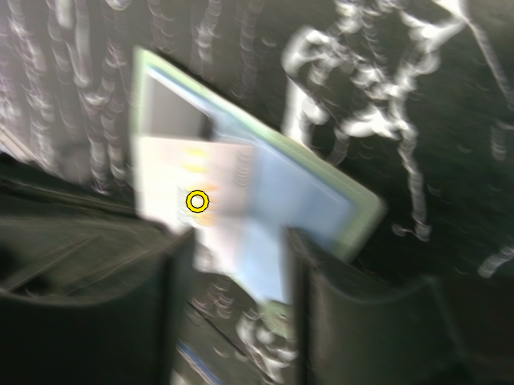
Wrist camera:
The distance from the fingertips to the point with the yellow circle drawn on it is 1.1 inches.
